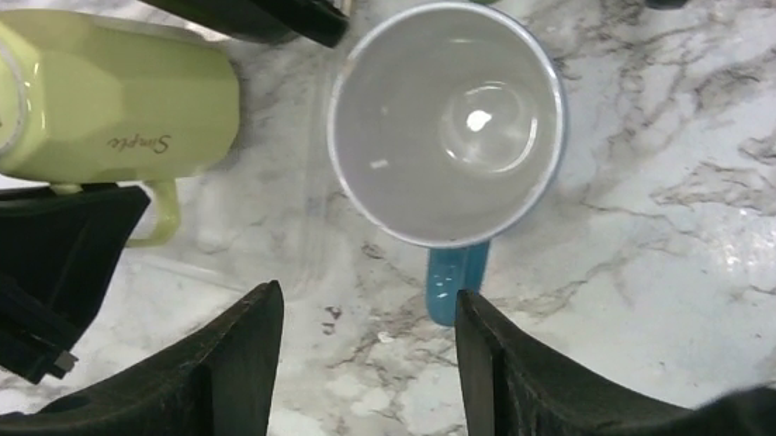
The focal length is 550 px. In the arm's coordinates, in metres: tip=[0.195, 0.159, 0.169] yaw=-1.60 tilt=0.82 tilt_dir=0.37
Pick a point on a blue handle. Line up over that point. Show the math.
Blue handle: at (454, 269)
Going straight down, the gripper lands at: (441, 261)
Error right in the image ≈ 0.005 m
Error up in the image ≈ -0.003 m
Image right, in the arm's axes = (cos(yaw), sin(yaw)) = (cos(-1.60), sin(-1.60)) = (-0.029, -1.000)
Image up, in the arm's axes = (-sin(yaw), cos(yaw)) = (1.000, -0.029)
Move = error right × image right + error up × image up = 0.005 × (-0.029, -1.000) + (-0.003) × (1.000, -0.029) = (-0.003, -0.005) m
Target = tip + move = (0.195, 0.159) + (-0.003, -0.005) = (0.192, 0.154) m
Length of the move = √((-0.003)² + (-0.005)²) = 0.006 m
Lined up before moving (within 0.02 m)? 0.006 < 0.02, so yes
